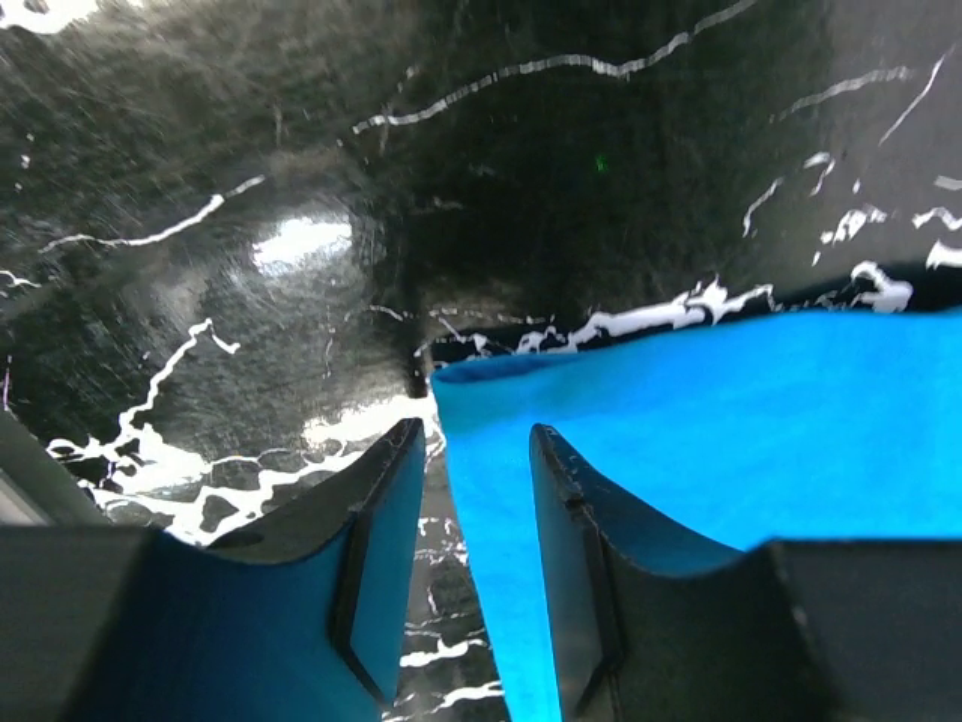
L/R of the turquoise cloth seen at (789,424) w.r.t. gripper: right
fingertips to the turquoise cloth seen at (789,424) along approach axis: 1.4cm
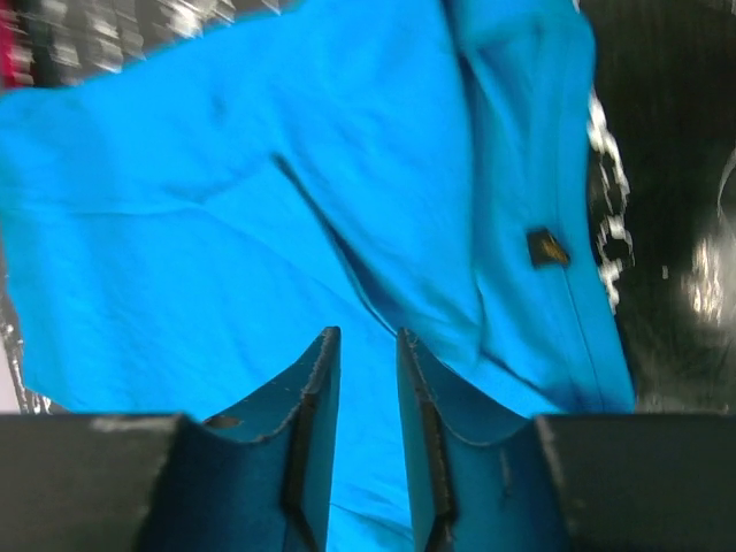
L/R of the turquoise cloth seen at (343,163) w.r.t. gripper: left
fingertips to the turquoise cloth seen at (343,163) along approach axis: 11.1cm
